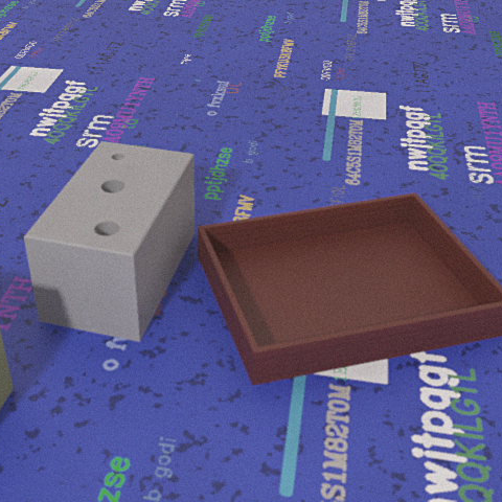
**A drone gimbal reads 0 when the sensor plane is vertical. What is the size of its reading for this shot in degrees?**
37

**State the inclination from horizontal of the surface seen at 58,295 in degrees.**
90

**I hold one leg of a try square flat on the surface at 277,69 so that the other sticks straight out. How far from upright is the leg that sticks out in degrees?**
0

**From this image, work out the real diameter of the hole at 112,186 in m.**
0.008

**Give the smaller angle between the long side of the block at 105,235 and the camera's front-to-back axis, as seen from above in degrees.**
11

